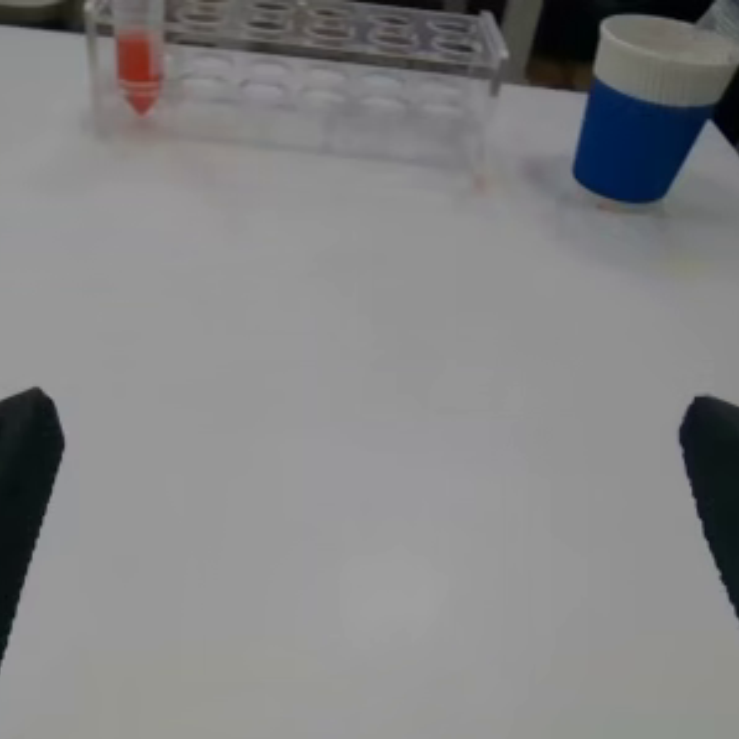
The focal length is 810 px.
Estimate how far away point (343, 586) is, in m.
0.271
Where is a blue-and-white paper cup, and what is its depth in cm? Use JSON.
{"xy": [668, 63], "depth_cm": 41.5}
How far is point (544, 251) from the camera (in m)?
0.442
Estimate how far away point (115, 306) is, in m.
0.372
